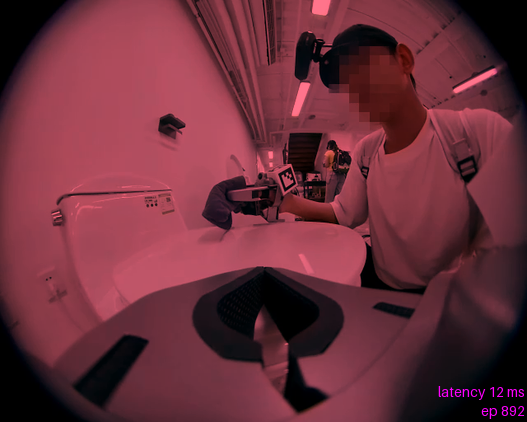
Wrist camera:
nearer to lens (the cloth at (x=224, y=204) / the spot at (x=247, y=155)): The cloth at (x=224, y=204).
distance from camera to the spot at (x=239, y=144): 249.0 centimeters.
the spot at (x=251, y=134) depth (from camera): 365.5 centimeters.
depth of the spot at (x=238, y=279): 8.4 centimeters.
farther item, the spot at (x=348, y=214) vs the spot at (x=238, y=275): The spot at (x=348, y=214).
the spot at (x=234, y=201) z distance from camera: 29.5 centimeters.
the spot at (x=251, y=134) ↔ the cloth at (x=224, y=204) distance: 414.3 centimeters.
